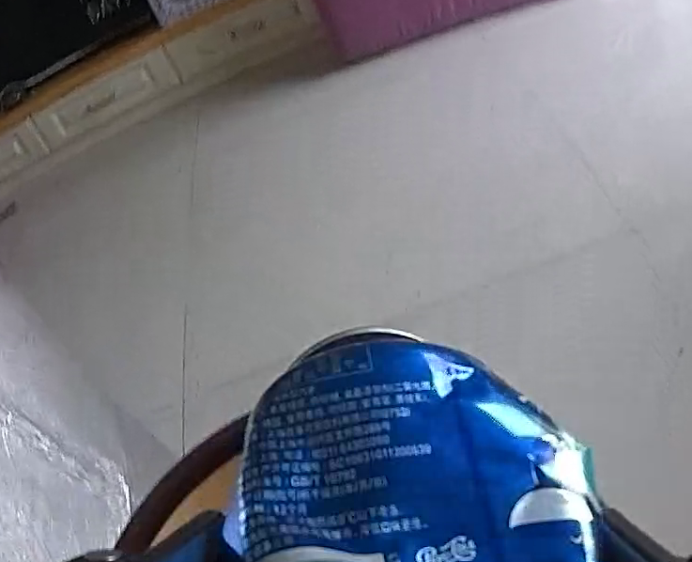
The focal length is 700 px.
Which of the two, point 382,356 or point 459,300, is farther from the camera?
point 459,300

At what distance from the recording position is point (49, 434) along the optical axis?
20.31 inches

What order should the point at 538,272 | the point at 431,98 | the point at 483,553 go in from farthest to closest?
1. the point at 431,98
2. the point at 538,272
3. the point at 483,553

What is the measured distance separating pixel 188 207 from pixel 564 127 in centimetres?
85.4

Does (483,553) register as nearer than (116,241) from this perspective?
Yes

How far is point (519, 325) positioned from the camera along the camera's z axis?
1012mm

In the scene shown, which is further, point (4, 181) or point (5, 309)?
point (4, 181)

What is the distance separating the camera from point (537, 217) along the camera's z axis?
1161 millimetres

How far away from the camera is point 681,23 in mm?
1472

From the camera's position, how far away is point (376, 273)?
1207 millimetres

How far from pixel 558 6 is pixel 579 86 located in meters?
0.448

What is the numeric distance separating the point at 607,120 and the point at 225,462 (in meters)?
1.170

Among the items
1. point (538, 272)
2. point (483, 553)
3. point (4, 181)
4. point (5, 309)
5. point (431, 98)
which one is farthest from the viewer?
point (4, 181)

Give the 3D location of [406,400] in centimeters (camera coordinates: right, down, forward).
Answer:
(1.1, 2.2, 12.5)

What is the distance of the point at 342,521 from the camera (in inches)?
4.29

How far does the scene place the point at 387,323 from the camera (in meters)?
1.111

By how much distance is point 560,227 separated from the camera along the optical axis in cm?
112.6

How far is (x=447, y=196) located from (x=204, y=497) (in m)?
1.003

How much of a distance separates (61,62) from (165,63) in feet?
1.150

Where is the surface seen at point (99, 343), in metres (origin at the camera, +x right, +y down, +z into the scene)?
(-0.502, 0.118, 1.365)

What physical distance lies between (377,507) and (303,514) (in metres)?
0.013

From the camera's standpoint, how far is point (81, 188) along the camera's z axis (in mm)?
1939

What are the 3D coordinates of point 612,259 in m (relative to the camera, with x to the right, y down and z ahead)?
(0.412, -0.038, 1.036)
